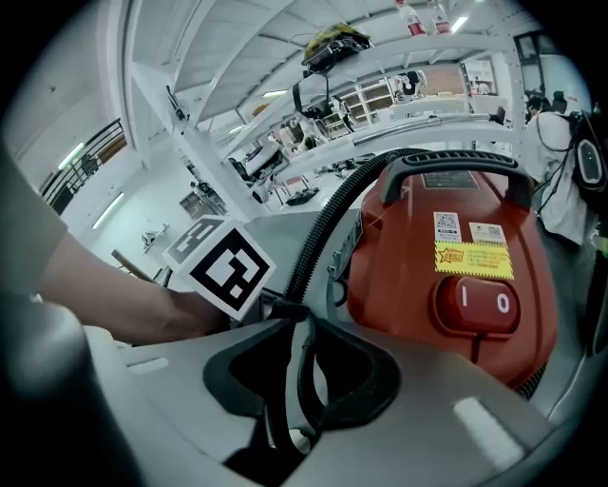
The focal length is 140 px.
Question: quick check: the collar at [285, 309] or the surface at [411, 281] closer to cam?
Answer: surface at [411, 281]

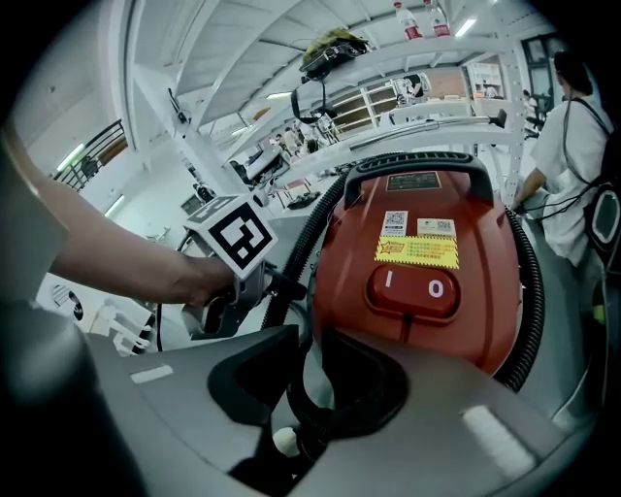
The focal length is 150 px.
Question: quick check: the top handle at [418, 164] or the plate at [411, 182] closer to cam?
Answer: top handle

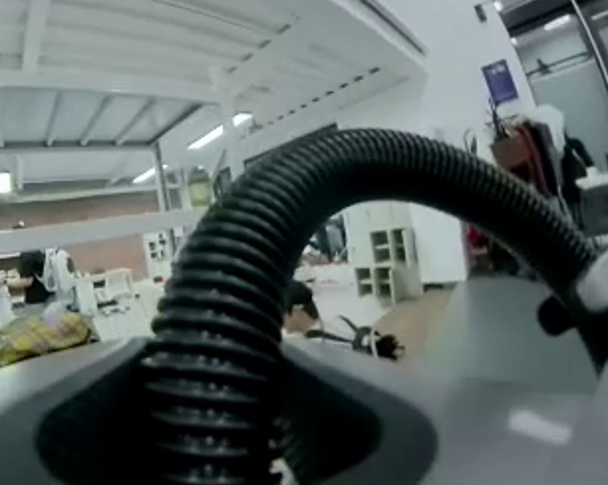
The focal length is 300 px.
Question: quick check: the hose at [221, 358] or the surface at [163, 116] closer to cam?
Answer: hose at [221, 358]

